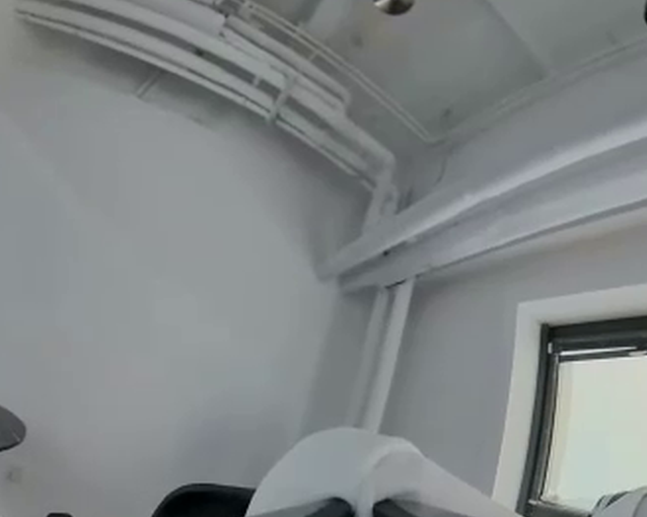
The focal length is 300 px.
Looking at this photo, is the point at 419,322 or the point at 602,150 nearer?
the point at 602,150

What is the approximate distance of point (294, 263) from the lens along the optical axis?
2.060m

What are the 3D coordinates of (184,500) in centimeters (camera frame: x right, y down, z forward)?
(-21.4, 32.5, 31.4)

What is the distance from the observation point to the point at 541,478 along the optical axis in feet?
2.852

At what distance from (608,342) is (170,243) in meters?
2.369

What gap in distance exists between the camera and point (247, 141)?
221.9cm

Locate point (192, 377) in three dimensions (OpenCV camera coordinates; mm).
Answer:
(-747, 621, 1505)

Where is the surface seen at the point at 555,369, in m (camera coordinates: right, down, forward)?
(1.135, 0.475, 1.126)

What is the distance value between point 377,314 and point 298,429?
0.892 metres

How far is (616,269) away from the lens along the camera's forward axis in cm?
91.3

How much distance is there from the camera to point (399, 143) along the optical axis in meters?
2.473

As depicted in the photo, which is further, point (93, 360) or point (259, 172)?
point (259, 172)

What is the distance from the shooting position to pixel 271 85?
193.9 cm

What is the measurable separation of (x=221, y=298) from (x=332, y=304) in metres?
0.755

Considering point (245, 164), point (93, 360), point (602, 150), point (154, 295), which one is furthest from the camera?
point (245, 164)

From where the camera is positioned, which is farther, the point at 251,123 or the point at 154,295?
the point at 251,123

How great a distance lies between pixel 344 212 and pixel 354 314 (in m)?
0.820

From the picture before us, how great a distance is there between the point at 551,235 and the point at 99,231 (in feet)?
7.500

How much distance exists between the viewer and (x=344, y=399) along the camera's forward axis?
73.92 inches

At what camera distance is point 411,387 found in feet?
4.906

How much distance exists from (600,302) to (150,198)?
240.3 centimetres

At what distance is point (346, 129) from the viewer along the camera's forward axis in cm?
194.8

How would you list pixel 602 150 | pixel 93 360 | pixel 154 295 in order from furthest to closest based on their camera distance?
pixel 154 295
pixel 93 360
pixel 602 150
